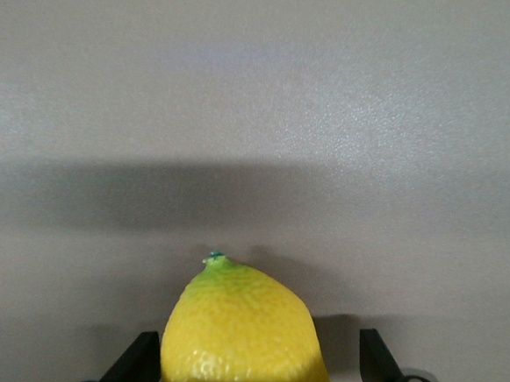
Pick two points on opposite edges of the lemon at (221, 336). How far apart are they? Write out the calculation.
Physical size ≈ 5.5 cm
Edge pixels: (162, 336), (316, 336)
Size in the image = 316 - 162 = 154 px
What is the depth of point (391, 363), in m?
0.12
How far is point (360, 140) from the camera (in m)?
0.14
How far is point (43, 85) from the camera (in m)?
0.14
